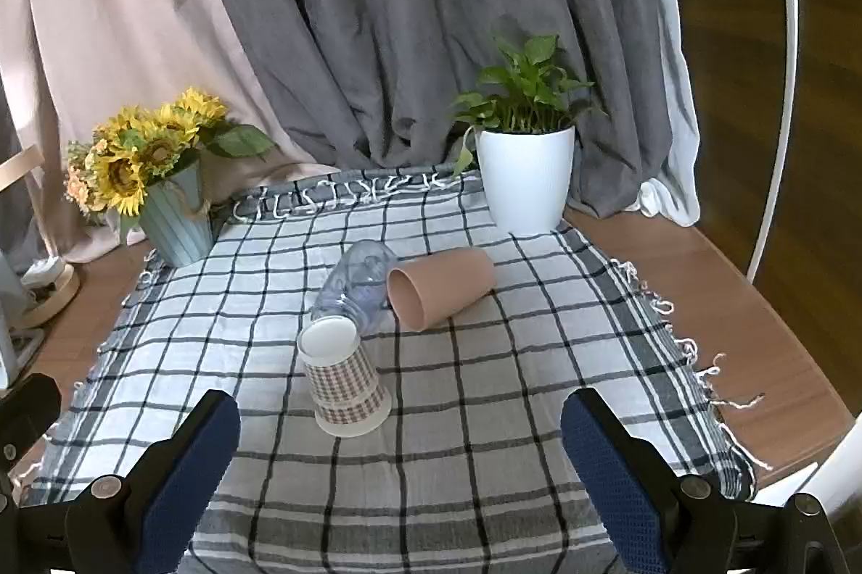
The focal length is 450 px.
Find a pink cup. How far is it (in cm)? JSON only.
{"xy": [442, 288], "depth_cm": 46.4}
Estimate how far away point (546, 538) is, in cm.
27.6
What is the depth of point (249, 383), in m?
0.458
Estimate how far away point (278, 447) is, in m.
0.382
